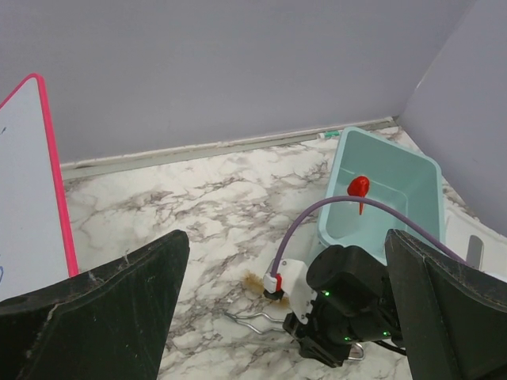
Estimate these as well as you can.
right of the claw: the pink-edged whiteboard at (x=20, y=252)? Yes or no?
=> no
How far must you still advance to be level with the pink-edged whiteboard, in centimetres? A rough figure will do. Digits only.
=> 8
